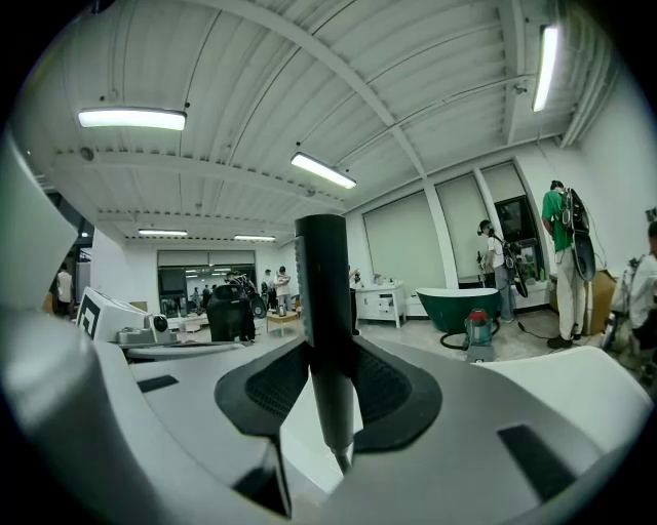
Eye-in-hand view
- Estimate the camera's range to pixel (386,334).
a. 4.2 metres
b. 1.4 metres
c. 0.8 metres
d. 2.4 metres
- d
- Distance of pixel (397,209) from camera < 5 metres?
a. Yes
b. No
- a
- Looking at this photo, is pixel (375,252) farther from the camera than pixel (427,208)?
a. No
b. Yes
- b
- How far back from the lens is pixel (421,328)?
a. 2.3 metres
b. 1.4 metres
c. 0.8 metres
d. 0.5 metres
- a
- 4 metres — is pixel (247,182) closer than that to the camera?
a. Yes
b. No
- a
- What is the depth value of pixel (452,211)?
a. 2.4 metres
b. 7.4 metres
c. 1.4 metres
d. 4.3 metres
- a
